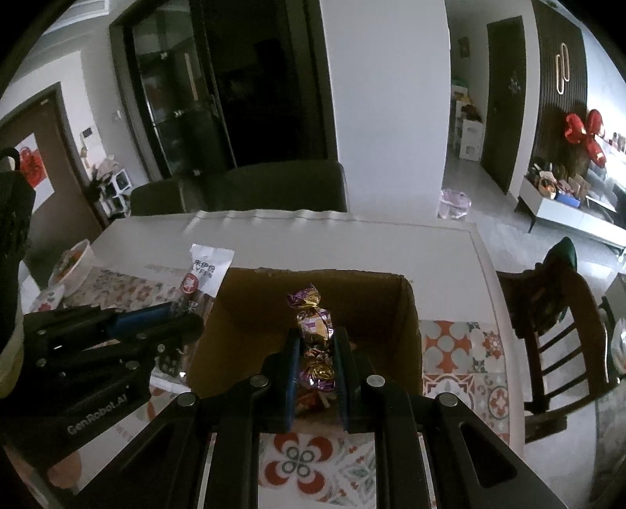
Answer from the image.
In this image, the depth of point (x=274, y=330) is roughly 337 mm.
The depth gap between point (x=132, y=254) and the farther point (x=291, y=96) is 543 mm.
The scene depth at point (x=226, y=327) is 311 mm.
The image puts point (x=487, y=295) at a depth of 356 mm.
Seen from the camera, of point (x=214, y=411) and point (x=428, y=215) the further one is point (x=428, y=215).
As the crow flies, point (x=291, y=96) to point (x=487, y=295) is 1387 mm.
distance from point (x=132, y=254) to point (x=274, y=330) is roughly 595 mm
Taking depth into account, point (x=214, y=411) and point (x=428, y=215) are 1520 mm apart.
